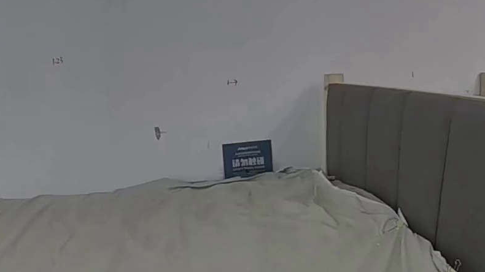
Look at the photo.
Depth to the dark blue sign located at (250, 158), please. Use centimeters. Depth: 125.5 centimeters.
